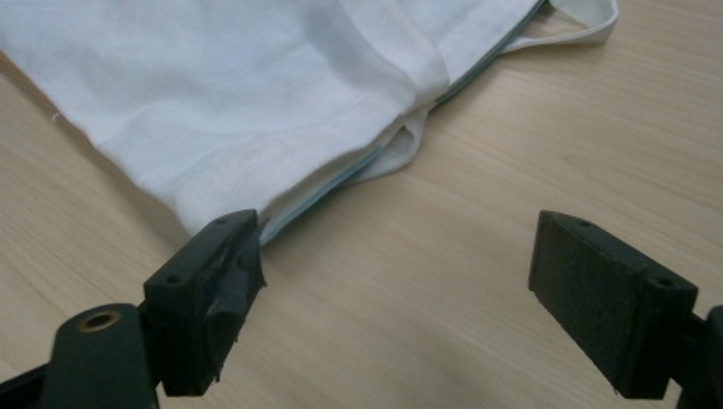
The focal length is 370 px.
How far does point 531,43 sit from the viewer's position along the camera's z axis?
0.250 meters
